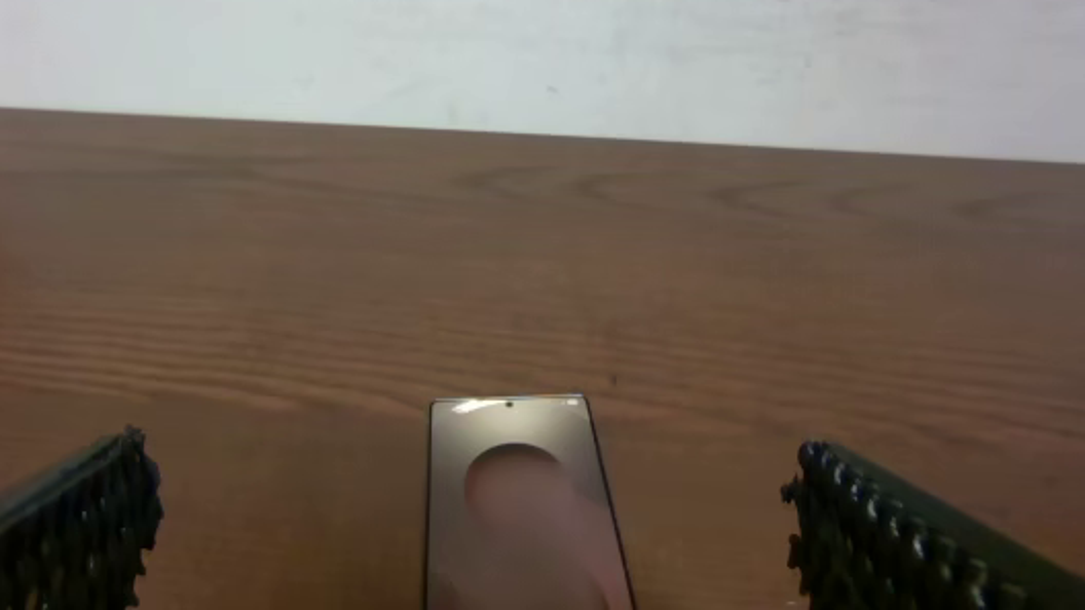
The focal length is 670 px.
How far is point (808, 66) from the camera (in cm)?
58.2
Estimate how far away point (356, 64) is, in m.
0.605
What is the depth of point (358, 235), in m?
0.467
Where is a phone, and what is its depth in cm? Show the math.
Position in the image: (522, 541)
Endpoints: (428, 502), (611, 502)
Size in the image = 611 - 428 = 183 px
Actual size: about 7.9 cm
Distance from the camera = focal length * actual size / size in the image = 670 * 7.9 / 183 = 28.9 cm
